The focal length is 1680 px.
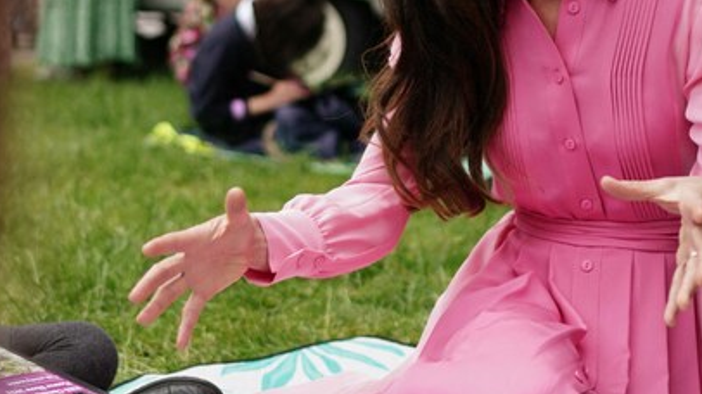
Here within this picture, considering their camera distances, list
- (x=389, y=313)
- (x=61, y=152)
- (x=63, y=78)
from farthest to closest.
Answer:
(x=63, y=78) > (x=61, y=152) > (x=389, y=313)

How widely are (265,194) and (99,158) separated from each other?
3.23ft

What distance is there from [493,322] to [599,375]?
21 cm

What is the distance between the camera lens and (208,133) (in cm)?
766

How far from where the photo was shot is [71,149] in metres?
7.25

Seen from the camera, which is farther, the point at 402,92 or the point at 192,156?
the point at 192,156

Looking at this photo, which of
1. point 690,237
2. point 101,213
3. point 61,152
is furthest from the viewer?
point 61,152

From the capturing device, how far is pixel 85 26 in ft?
34.1

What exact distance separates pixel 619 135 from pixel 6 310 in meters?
2.09

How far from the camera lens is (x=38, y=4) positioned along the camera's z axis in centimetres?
117

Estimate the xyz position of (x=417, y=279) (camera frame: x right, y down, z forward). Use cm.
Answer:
(20, 25, 507)

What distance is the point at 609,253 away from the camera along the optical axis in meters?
3.07

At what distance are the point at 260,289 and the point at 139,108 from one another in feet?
13.2

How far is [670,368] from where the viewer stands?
9.93 ft

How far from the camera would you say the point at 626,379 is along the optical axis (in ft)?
9.81

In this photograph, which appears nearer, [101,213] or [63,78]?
[101,213]

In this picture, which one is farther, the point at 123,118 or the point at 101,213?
the point at 123,118

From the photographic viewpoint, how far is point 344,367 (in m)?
4.05

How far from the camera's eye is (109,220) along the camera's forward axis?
18.9ft

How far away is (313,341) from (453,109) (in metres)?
1.37

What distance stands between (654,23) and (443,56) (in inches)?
16.2

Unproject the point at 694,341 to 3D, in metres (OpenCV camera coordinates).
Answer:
(0.62, 0.26, 3.05)

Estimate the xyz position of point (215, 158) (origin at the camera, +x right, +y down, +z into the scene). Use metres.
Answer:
(-0.59, -0.17, 7.24)
